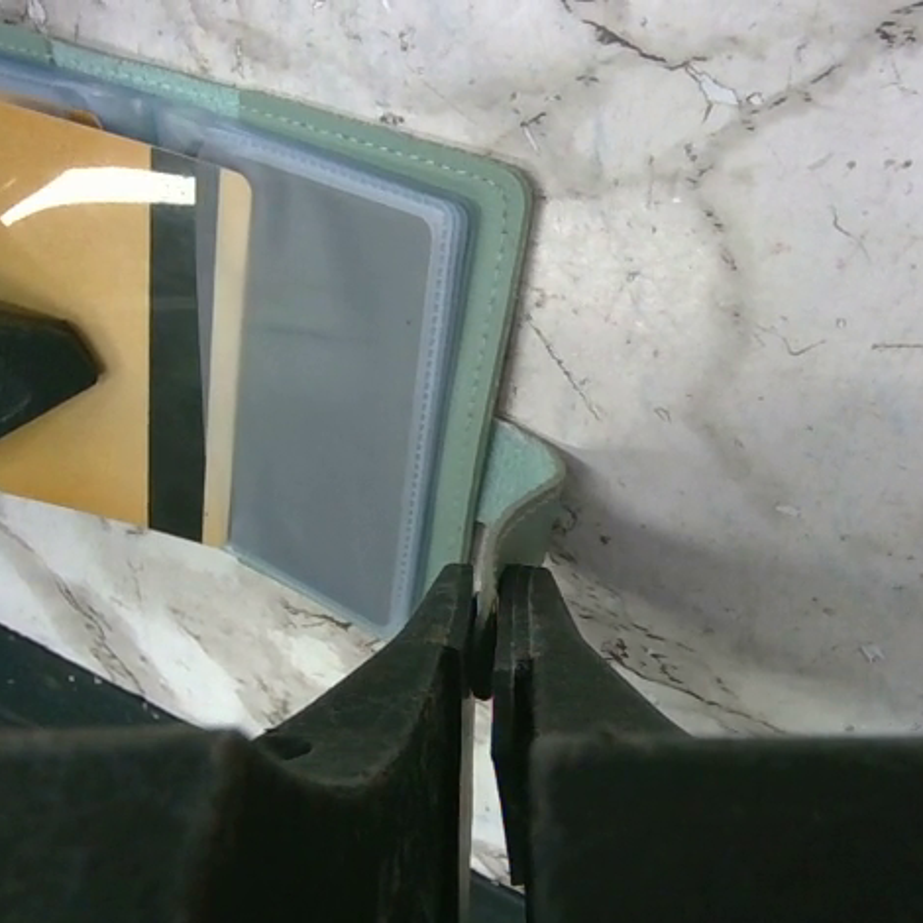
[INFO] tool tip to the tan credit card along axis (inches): 2.2
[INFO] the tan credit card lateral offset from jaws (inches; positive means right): -2.9
